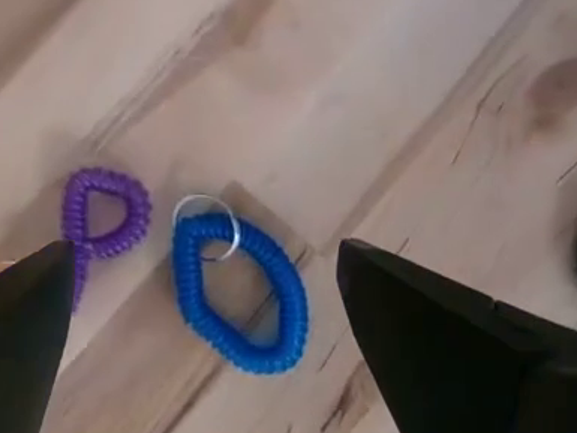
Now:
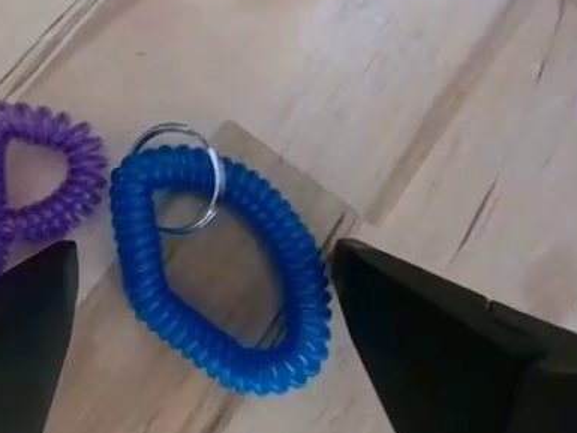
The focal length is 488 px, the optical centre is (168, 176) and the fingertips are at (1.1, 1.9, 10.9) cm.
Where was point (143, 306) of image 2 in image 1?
[189, 315]
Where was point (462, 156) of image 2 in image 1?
[392, 215]
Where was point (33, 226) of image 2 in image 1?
[104, 250]
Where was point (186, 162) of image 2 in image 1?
[218, 224]
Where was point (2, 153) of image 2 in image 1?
[85, 201]
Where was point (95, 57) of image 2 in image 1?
[146, 131]
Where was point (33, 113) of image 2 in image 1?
[105, 175]
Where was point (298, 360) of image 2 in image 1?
[283, 356]
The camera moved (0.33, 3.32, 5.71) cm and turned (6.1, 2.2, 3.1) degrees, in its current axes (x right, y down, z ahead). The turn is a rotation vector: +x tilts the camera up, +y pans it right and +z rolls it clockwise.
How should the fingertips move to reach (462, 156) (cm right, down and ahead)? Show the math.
In image 1: (392, 215)
Lens distortion: small
Corrected for the turn = (392, 215) rotated by (-6.1, -2.2, -3.1) degrees = (376, 255)
Shift in y = 255 - 156 = 99 px
Pixels from centre = 255 - 176 = 79 px
Depth = (focal length * move down - pixels from centre * move ahead) / shift = (488 * 3.32 - 79 * 5.71) / 99 = (1620.16 - 451.09) / 99 = 1169.07 / 99 = 11.8 cm
Right of the camera = (x - centre x) * depth / focal length = (462 - 168) * 11.8 / 488 = 7.1 cm
Down from the camera = (y - centre y) * depth / focal length = (156 - 176) * 11.8 / 488 = -0.5 cm
Offset = (right, down, depth) - fingertips = (7.1, -0.5, 11.8) - (1.1, 1.9, 10.9) = (6.0, -2.4, 0.9) cm
Between the fingers? no
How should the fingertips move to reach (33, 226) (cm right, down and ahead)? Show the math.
In image 1: (104, 250)
Lens distortion: small
Corrected for the turn = (104, 250) rotated by (-6.1, -2.2, -3.1) degrees = (89, 309)
Shift in y = 309 - 226 = 83 px
Pixels from centre = 309 - 176 = 133 px
Depth = (focal length * move down - pixels from centre * move ahead) / shift = (488 * 3.32 - 133 * 5.71) / 83 = (1620.16 - 759.43) / 83 = 860.73 / 83 = 10.4 cm
Right of the camera = (x - centre x) * depth / focal length = (33 - 168) * 10.4 / 488 = -2.9 cm
Down from the camera = (y - centre y) * depth / focal length = (226 - 176) * 10.4 / 488 = 1.1 cm
Offset = (right, down, depth) - fingertips = (-2.9, 1.1, 10.4) - (1.1, 1.9, 10.9) = (-4.0, -0.8, -0.5) cm
Between the fingers? maybe
